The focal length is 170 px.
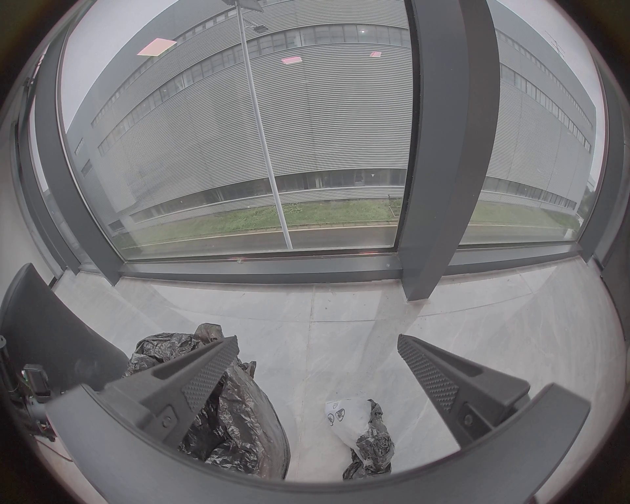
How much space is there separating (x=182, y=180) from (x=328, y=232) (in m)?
0.460

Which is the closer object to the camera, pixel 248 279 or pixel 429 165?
pixel 429 165

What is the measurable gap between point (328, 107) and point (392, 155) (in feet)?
0.573

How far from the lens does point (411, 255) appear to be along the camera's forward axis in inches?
15.26

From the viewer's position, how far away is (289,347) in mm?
372

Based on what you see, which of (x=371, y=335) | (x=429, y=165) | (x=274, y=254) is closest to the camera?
(x=429, y=165)

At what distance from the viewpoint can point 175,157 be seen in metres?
0.350

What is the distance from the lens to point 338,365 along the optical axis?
0.336m

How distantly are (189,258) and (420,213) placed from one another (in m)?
0.777

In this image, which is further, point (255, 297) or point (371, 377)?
point (255, 297)

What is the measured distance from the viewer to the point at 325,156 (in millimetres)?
350

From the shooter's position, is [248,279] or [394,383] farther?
[248,279]

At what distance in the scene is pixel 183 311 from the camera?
0.462 m

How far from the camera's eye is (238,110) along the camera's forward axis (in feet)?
0.933

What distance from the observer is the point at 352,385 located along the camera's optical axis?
11.81 inches

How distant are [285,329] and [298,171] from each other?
1.271 ft

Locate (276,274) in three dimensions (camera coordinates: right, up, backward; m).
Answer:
(-0.109, -0.061, -0.486)

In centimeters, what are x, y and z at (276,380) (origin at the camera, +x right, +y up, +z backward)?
(-8.4, -28.0, -32.0)

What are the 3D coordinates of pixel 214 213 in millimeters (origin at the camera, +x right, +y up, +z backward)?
(-304, 123, -467)

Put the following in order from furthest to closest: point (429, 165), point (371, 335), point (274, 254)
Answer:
point (274, 254) → point (371, 335) → point (429, 165)

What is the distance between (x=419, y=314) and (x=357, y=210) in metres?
0.320

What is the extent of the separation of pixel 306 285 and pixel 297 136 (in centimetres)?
38.9

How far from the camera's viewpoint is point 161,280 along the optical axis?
582 mm
